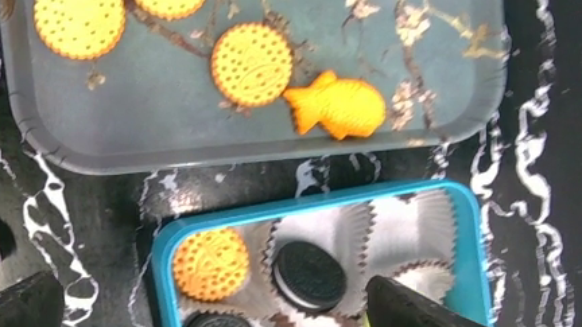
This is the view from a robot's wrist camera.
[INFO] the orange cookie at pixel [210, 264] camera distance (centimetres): 31
